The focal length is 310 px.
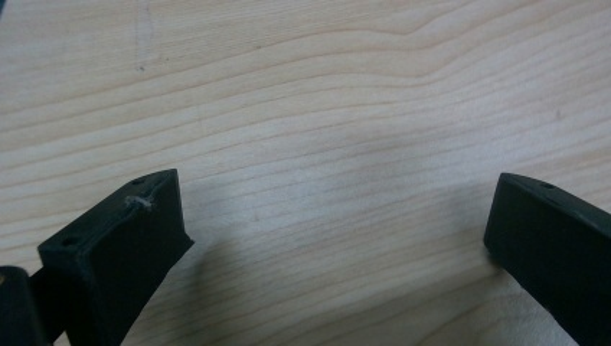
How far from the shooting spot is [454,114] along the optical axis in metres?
0.115

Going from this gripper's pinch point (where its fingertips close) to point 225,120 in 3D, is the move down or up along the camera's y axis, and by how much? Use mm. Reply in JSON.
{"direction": "up", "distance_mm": 27}

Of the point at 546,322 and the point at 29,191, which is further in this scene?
the point at 29,191

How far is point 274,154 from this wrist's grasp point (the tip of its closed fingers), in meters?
0.025

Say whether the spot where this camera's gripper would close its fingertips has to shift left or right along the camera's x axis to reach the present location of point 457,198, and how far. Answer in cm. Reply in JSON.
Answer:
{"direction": "right", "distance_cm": 3.9}

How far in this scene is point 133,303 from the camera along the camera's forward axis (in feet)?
0.216

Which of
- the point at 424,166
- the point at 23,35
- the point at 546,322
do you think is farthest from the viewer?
the point at 23,35

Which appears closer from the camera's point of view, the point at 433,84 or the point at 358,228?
the point at 358,228

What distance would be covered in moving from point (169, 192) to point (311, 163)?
5.0cm

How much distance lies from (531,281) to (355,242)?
0.148 feet

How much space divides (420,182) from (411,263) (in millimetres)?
27

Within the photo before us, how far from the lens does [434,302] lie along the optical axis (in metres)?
0.088

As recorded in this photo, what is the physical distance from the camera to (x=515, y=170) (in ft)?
0.339

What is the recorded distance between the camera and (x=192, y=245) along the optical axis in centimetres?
9.9

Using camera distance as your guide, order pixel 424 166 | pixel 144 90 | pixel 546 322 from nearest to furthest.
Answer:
pixel 546 322 < pixel 424 166 < pixel 144 90

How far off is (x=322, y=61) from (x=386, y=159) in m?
0.053

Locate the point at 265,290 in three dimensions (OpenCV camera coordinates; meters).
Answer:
(-0.012, 0.036, 0.094)

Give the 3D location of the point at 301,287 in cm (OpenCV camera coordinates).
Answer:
(-0.1, 3.5, 9.3)

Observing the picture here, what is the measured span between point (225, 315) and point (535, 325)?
86 millimetres

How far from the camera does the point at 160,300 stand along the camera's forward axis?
9.5 centimetres

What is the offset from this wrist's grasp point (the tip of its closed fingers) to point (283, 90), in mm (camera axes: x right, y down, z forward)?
(-19, -40, 15)

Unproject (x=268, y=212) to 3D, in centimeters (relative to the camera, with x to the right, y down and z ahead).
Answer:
(-1.2, 1.3, 10.5)

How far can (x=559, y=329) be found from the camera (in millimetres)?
83

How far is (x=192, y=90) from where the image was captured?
13.1 centimetres

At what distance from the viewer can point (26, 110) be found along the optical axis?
0.135m

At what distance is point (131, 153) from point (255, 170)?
0.165 feet

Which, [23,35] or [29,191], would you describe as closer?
[29,191]
